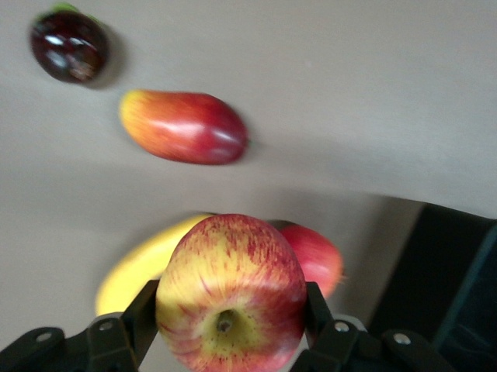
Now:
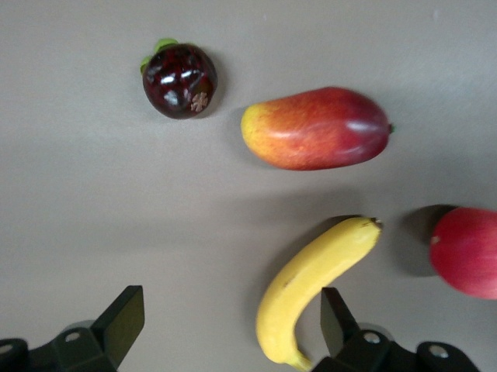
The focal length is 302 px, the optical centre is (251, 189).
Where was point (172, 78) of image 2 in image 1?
[58, 40]
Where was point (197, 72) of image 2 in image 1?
[86, 43]
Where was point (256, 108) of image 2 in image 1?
[135, 93]
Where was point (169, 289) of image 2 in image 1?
[19, 246]
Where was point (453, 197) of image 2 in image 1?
[297, 216]
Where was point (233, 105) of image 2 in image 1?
[124, 86]
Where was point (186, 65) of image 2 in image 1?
[76, 33]
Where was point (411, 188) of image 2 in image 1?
[264, 201]
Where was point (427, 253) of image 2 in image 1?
hidden
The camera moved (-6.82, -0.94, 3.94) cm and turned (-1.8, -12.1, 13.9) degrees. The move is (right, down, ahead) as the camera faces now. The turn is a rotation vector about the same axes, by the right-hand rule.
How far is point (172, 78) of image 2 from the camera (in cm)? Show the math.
Match in image 1: (58, 40)
Lens distortion: small
Without the rotation = (58, 40) rotated by (1.8, 12.1, -13.9) degrees = (109, 84)
Shift in x = 109 - 172 = -63 px
Pixels from centre = 109 - 251 = -142 px
Depth = (focal length * move right - pixels from centre * move ahead) / shift = (302 * (-6.82) - (-142) * 3.94) / (-63) = (-2059.64 - (-559.48)) / (-63) = -1500.16 / (-63) = 23.8 cm
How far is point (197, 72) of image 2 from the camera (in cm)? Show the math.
Match in image 1: (86, 43)
Lens distortion: small
Without the rotation = (86, 43) rotated by (1.8, 12.1, -13.9) degrees = (131, 79)
Shift in x = 131 - 197 = -66 px
Pixels from centre = 131 - 251 = -120 px
Depth = (focal length * move right - pixels from centre * move ahead) / shift = (302 * (-6.82) - (-120) * 3.94) / (-66) = (-2059.64 - (-472.8)) / (-66) = -1586.84 / (-66) = 24.0 cm
